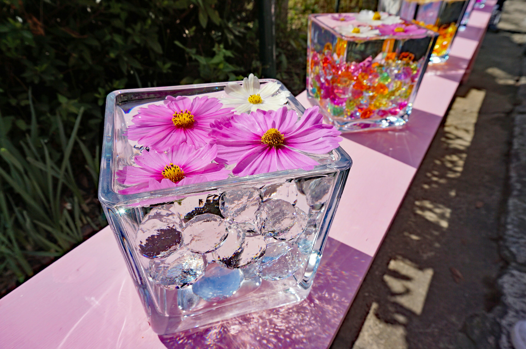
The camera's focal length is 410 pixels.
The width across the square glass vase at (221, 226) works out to 13.2cm.
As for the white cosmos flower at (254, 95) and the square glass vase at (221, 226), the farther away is the white cosmos flower.
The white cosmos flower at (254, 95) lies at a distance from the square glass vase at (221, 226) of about 10.7cm.
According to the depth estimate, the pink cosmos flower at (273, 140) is 23.1cm from the camera.
